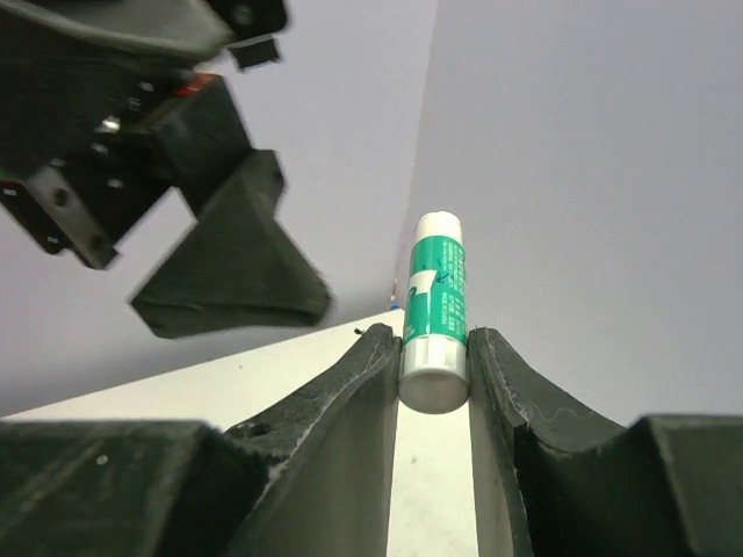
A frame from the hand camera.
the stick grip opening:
1.7cm
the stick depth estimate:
14.5cm
